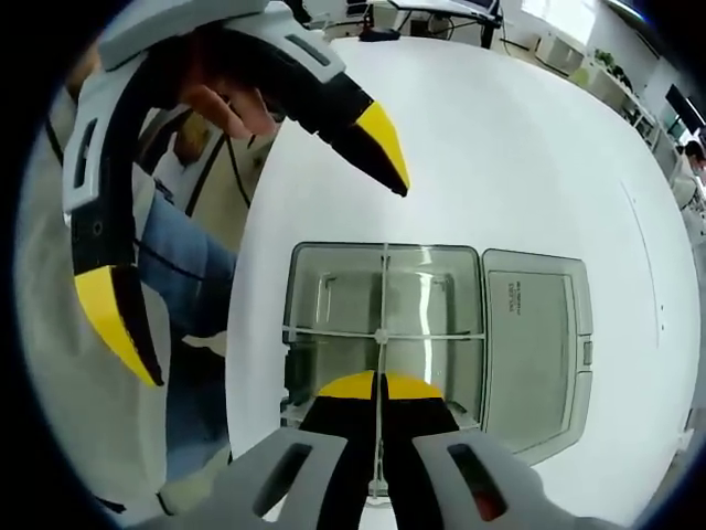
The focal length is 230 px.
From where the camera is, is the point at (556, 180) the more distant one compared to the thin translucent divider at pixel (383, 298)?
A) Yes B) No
A
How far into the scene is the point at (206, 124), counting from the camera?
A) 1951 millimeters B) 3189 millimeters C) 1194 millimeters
C
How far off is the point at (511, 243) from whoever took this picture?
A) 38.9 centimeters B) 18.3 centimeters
B
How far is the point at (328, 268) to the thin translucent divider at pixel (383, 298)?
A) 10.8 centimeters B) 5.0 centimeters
B
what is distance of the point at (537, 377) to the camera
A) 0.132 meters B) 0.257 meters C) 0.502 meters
A
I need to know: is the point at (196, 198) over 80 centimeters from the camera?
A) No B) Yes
B
